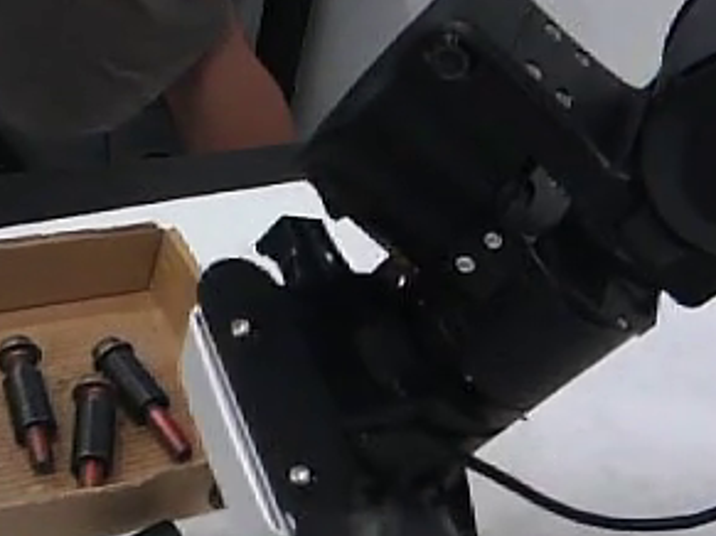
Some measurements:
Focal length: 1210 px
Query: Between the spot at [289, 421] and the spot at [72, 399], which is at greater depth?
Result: the spot at [72, 399]
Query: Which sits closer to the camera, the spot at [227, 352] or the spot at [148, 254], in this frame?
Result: the spot at [227, 352]
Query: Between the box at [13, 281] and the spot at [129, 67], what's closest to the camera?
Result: the box at [13, 281]
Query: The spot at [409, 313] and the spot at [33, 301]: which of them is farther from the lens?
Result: the spot at [33, 301]
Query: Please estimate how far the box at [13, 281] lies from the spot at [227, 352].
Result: about 29.5 cm
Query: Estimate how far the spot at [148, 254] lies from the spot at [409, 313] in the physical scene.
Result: about 28.2 cm
